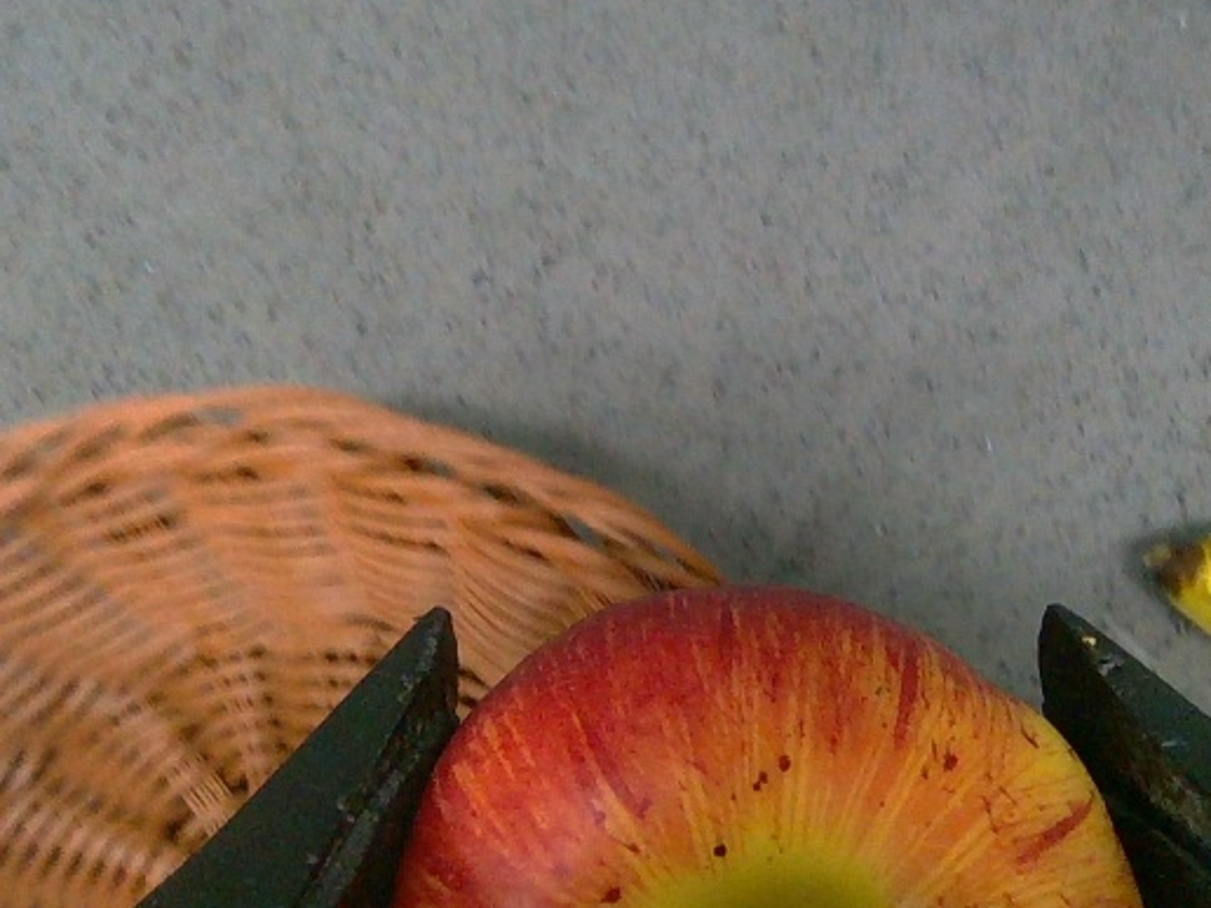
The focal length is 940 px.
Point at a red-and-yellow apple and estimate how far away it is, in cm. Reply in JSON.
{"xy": [735, 780], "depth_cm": 6.9}
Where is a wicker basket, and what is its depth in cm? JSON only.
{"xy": [146, 590], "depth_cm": 18.0}
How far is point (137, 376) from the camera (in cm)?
23.4
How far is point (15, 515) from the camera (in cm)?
16.1
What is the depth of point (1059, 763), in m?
0.076
